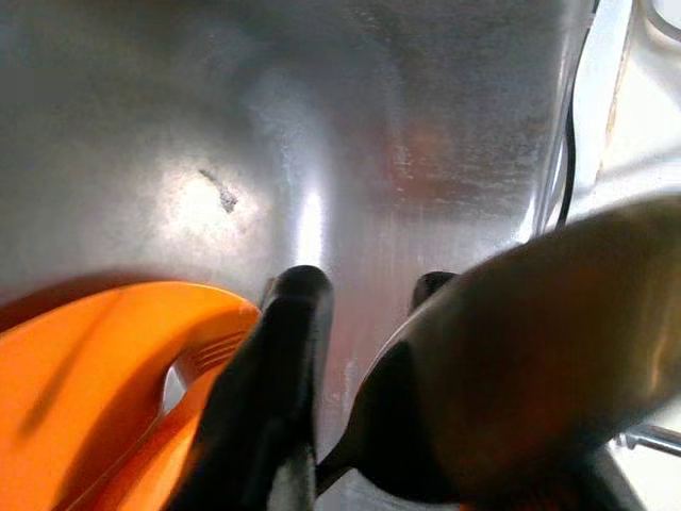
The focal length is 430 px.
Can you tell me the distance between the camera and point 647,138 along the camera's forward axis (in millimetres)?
338

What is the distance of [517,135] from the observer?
237 mm

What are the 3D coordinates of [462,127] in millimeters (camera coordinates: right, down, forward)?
(70, -70, 244)

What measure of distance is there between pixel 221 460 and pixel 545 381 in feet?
0.169

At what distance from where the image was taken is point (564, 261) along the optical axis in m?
0.073

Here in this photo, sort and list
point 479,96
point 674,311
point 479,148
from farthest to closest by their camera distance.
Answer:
point 479,148, point 479,96, point 674,311

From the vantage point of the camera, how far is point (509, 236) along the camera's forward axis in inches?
11.01

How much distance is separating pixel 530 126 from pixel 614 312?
188 mm

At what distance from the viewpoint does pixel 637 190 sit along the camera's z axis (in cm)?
34.5

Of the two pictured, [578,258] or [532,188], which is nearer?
[578,258]

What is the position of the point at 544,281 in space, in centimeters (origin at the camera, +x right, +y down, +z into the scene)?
(3.5, 0.6, 7.3)

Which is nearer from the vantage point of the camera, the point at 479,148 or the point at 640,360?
the point at 640,360

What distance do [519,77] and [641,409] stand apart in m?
0.177

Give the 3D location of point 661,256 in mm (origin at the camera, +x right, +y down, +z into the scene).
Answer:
(50, 1, 66)

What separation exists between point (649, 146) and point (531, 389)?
0.361 m

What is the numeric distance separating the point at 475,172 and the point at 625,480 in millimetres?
221

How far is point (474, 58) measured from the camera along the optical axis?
0.632 feet

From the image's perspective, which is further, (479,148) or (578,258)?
(479,148)

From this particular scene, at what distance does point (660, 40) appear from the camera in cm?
32.5

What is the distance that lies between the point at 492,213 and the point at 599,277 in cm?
21.6

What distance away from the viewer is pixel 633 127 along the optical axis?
0.340 m

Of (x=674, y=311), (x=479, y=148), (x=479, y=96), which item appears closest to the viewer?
(x=674, y=311)

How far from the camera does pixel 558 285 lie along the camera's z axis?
0.072 meters
